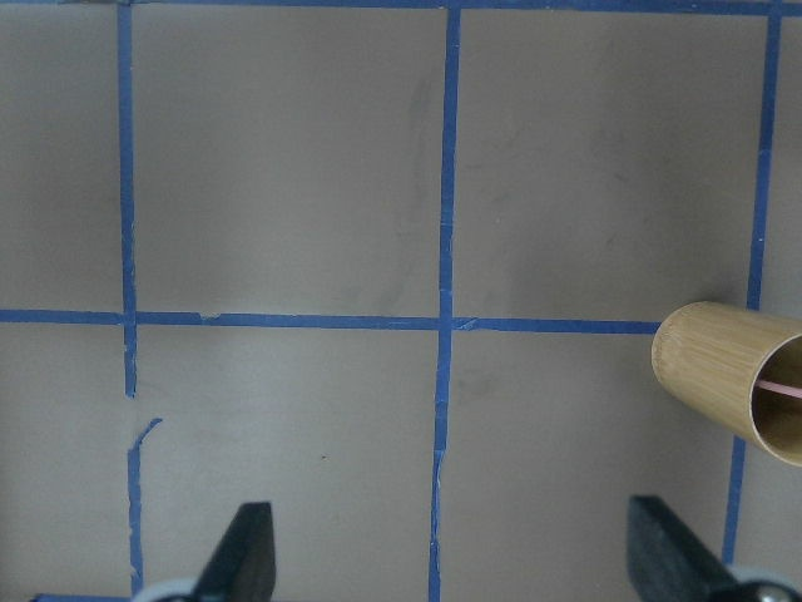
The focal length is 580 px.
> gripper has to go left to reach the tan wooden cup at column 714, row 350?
no
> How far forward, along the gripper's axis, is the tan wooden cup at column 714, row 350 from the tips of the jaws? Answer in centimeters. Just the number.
20.7
